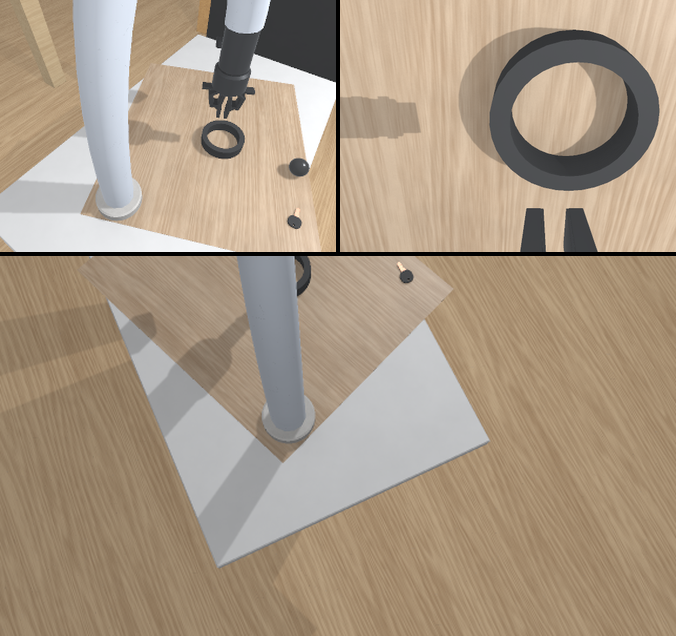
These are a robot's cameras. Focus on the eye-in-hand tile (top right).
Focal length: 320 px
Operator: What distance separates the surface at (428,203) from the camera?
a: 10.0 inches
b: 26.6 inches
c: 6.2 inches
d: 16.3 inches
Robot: a
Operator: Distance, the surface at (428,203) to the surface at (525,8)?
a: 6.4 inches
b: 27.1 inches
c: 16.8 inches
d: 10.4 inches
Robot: a
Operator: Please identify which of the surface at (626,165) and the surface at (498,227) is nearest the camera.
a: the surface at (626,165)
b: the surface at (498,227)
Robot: a
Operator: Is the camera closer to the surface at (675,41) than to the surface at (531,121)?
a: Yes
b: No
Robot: a
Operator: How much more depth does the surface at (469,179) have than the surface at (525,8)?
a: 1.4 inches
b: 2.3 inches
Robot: b
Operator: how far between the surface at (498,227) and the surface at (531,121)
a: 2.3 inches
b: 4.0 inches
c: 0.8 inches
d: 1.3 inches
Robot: b
